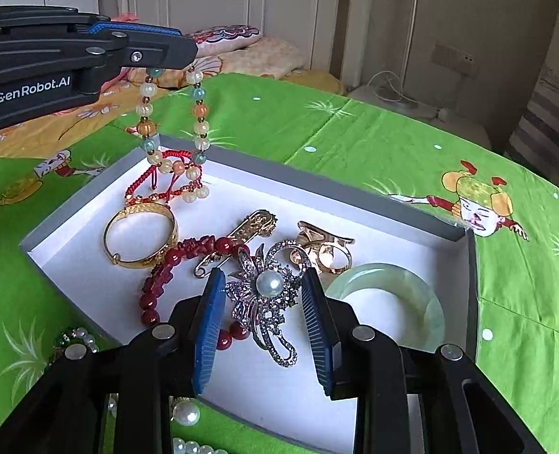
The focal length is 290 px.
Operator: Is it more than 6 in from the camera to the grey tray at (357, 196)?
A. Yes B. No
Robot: A. Yes
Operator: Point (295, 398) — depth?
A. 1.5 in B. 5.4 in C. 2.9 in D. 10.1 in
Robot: B. 5.4 in
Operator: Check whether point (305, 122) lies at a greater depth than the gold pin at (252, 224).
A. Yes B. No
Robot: A. Yes
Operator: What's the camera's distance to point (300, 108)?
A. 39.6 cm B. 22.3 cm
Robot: A. 39.6 cm
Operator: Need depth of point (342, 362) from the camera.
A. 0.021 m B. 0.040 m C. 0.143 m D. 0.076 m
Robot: D. 0.076 m
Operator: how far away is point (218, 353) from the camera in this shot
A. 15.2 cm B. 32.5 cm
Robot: A. 15.2 cm
